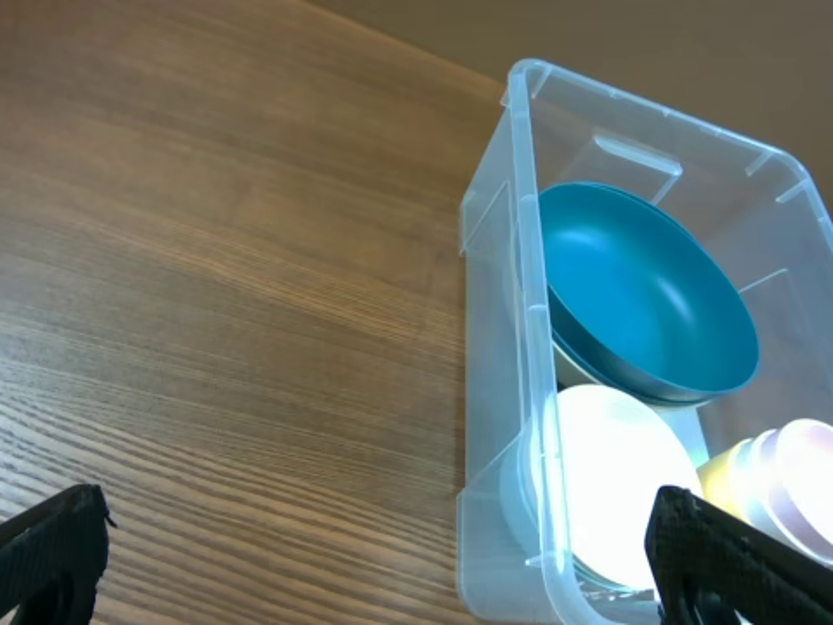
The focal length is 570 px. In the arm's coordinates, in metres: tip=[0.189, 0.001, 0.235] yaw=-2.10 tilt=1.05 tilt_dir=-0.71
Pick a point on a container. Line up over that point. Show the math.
Container: pixel (582, 131)
Where the gripper would land: (238, 616)
Offset right in the image: about 0.218 m
Offset up in the image: about 0.351 m
Image right, in the arm's axes = (cos(yaw), sin(yaw)) = (cos(-2.10), sin(-2.10)) = (-0.505, -0.863)
Image up, in the arm's axes = (-sin(yaw), cos(yaw)) = (0.863, -0.505)
Move = offset right * image right + offset up * image up = 0.218 * (-0.505, -0.863) + 0.351 * (0.863, -0.505) = (0.193, -0.365) m
New position = tip + move = (0.189, 0.001) + (0.193, -0.365) = (0.382, -0.364) m
Distance to move = sqrt(0.193^2 + (-0.365)^2) = 0.413 m
Lined up to begin with (within 0.02 m)? 0.413 >= 0.02, so no
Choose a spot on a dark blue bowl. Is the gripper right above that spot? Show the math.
Dark blue bowl: pixel (651, 322)
Where the gripper would land: (238, 616)
Offset right in the image: about 0.307 m
Offset up in the image: about 0.226 m
Image right, in the arm's axes = (cos(yaw), sin(yaw)) = (cos(-2.10), sin(-2.10)) = (-0.505, -0.863)
Image up, in the arm's axes = (-sin(yaw), cos(yaw)) = (0.863, -0.505)
Move = offset right * image right + offset up * image up = 0.307 * (-0.505, -0.863) + 0.226 * (0.863, -0.505) = (0.040, -0.379) m
New position = tip + move = (0.189, 0.001) + (0.040, -0.379) = (0.229, -0.378) m
Distance to move = sqrt(0.040^2 + (-0.379)^2) = 0.381 m
Lined up (within 0.02 m)? 0.381 >= 0.02, so no
